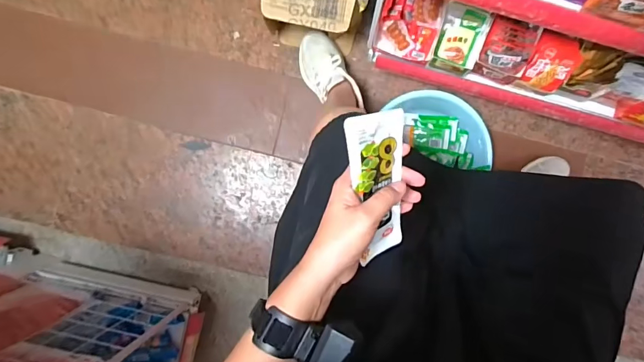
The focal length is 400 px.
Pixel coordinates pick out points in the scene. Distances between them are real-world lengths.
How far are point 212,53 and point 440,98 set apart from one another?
553mm

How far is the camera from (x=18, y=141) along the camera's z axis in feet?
3.41

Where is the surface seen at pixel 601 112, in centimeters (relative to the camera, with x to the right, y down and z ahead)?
(66.0, -16.2, 86.5)

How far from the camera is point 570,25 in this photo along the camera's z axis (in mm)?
591

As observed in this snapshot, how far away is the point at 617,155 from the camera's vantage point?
0.97 metres

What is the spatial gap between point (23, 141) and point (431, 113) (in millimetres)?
952

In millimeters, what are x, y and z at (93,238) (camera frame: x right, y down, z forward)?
(-517, 132, 1016)

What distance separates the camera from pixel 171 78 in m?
1.02

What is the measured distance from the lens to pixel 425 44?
0.86 metres

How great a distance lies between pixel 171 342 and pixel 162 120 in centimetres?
50.6

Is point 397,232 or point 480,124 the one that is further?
point 480,124

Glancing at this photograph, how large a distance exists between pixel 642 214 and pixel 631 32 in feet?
0.97

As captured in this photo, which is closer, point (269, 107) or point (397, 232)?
point (397, 232)

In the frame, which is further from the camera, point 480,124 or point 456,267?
point 480,124

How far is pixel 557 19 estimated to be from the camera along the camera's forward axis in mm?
589

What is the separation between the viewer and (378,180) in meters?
0.39

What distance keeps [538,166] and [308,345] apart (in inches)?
31.68

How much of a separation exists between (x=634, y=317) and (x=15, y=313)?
127.6 centimetres

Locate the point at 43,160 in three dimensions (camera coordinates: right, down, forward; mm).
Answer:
(-636, -49, 1038)

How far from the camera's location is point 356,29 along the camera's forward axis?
97.1 centimetres

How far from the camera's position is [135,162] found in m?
1.03

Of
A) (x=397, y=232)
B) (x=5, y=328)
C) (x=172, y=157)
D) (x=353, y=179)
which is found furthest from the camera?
(x=172, y=157)

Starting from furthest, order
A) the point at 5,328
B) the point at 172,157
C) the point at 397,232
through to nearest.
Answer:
the point at 172,157 → the point at 5,328 → the point at 397,232
